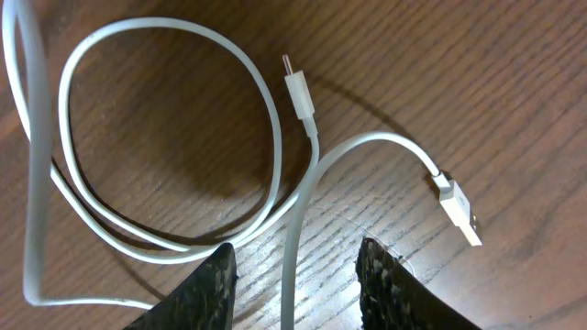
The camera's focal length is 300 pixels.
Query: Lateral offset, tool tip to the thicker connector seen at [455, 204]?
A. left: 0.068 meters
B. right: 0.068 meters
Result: B
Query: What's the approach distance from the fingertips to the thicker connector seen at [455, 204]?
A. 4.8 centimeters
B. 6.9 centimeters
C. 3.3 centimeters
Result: C
